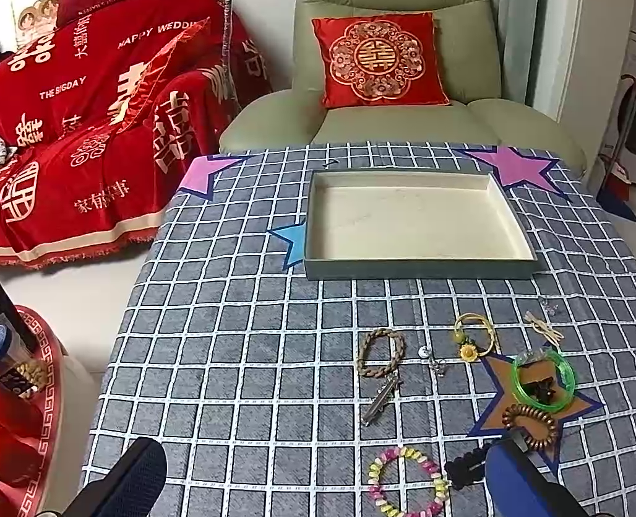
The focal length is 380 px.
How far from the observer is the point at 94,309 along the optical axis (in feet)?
4.01

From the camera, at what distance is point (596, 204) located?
565 millimetres

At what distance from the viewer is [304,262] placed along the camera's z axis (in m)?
0.44

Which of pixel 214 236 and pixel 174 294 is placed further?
pixel 214 236

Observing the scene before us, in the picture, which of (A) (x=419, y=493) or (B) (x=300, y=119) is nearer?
(A) (x=419, y=493)

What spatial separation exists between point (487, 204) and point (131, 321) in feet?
1.77

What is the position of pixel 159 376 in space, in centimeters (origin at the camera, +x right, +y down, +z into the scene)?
(-17.4, 12.3, 37.6)

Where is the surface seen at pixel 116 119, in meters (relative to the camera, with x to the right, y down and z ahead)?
(-0.777, -0.578, 1.285)

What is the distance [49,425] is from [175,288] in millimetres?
415

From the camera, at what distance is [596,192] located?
146.4 cm

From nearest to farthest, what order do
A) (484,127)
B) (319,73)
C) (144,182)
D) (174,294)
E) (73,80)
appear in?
(174,294) < (484,127) < (144,182) < (319,73) < (73,80)

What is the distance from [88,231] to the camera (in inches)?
49.21

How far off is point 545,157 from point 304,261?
0.60 meters

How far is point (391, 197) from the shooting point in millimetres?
573

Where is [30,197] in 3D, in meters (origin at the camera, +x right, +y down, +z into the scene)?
(-1.085, -0.291, 1.146)

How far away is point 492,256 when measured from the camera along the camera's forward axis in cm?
47.1

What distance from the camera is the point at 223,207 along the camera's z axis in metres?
0.59

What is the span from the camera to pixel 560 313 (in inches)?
15.62

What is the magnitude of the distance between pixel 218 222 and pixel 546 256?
0.48 metres

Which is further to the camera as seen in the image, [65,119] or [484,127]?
[65,119]

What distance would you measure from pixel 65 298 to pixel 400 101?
1418 mm

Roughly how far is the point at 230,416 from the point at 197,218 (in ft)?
1.12

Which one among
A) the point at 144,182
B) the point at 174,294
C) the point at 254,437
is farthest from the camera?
the point at 144,182
